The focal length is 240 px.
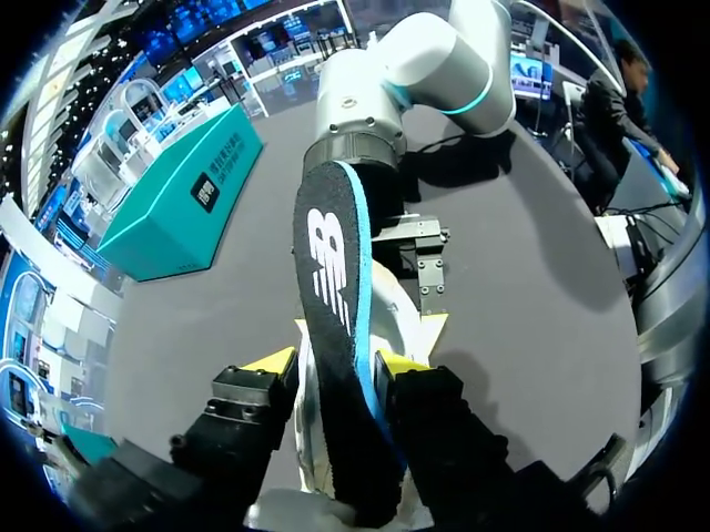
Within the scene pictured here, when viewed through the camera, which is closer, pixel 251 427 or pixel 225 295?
pixel 251 427

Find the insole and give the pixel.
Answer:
[334,278]

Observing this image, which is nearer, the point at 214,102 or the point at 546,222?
the point at 546,222

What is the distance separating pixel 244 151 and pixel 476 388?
1.860 feet

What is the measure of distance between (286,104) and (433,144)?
432.4 cm

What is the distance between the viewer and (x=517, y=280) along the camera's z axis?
201 mm

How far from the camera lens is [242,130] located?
0.426m

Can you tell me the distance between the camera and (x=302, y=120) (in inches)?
21.77

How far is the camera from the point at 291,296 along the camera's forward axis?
10.49 inches

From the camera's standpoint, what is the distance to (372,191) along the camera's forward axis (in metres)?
0.169

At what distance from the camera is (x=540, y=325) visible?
0.557ft

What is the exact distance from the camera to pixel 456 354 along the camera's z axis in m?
0.187

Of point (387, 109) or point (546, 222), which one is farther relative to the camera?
point (546, 222)

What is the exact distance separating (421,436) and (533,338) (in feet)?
0.638

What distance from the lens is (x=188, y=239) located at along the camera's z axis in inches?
11.37

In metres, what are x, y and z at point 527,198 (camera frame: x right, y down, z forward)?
(0.250, -0.092, 0.246)

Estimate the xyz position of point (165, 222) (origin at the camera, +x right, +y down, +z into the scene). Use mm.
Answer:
(-248, -59, 247)

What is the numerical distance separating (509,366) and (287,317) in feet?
0.776
